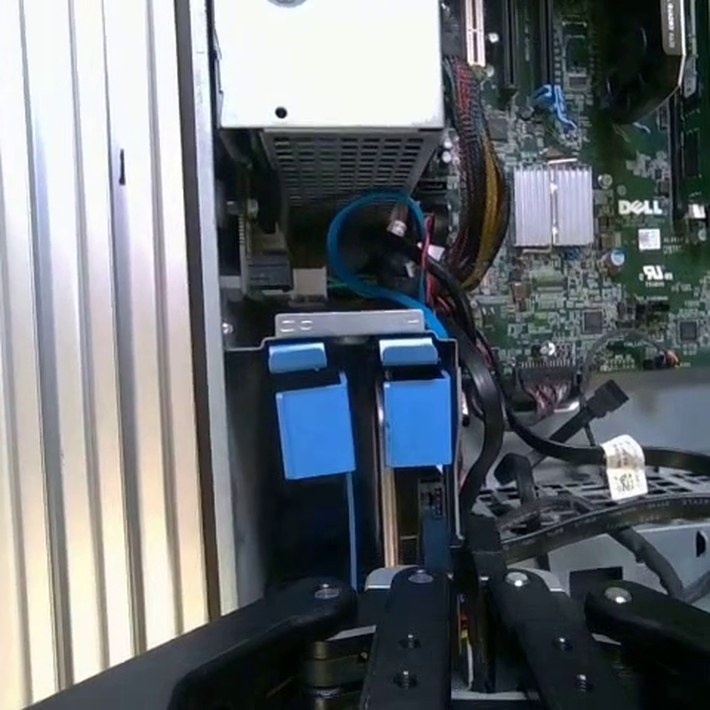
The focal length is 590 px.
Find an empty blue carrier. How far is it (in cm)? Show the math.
Pixel: (312, 426)
Endpoints: (303, 342), (323, 475)
Span in pixels = √((323 - 303)² + (475 - 342)²) = 134 px
Real span ≈ 4.0 cm
Distance from the camera = focal length · real span / span in pixels = 590 · 4.0 / 134 = 17.6 cm
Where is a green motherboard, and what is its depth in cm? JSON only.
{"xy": [645, 224], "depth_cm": 32.7}
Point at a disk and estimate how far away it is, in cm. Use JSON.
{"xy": [397, 511], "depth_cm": 18.2}
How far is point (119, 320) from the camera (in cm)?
31.1
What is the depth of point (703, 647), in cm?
8.9
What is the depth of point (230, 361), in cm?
16.4
